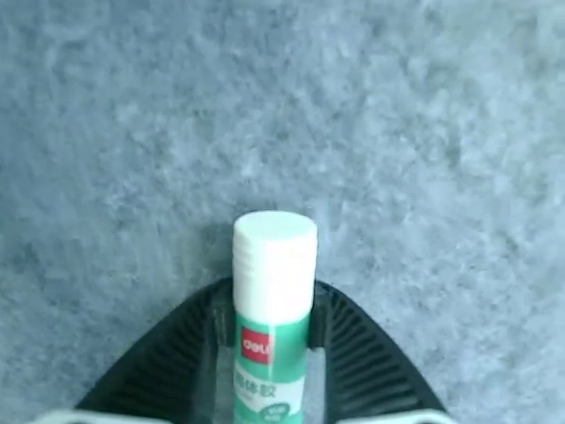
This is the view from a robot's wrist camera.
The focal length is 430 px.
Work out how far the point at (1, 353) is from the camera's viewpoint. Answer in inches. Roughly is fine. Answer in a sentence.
The point at (1, 353) sits about 5 inches away.
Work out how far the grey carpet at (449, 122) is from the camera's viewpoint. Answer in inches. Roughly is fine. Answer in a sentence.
The grey carpet at (449, 122) sits about 4 inches away.
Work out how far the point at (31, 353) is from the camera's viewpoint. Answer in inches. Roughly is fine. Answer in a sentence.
The point at (31, 353) sits about 5 inches away.
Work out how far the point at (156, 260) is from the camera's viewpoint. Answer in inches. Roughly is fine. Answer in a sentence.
The point at (156, 260) sits about 5 inches away.
